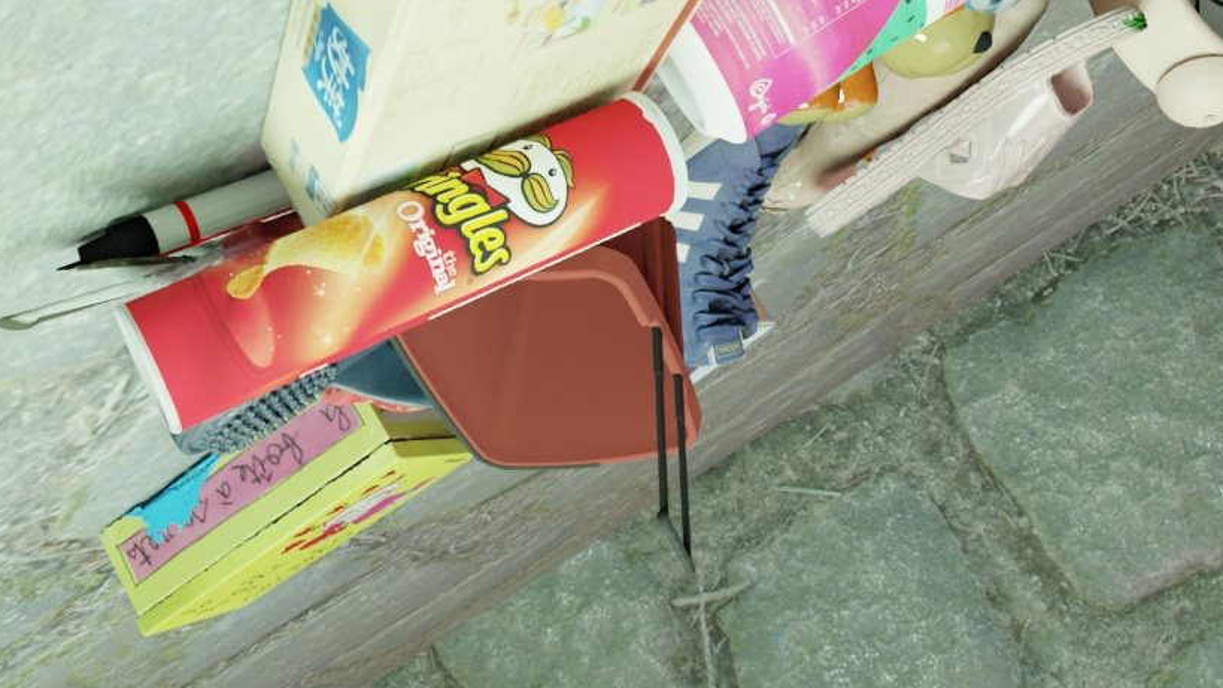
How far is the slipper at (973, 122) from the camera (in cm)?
85.3
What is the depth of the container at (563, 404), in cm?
61.5
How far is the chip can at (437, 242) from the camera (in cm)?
51.6
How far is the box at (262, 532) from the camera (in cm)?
90.3
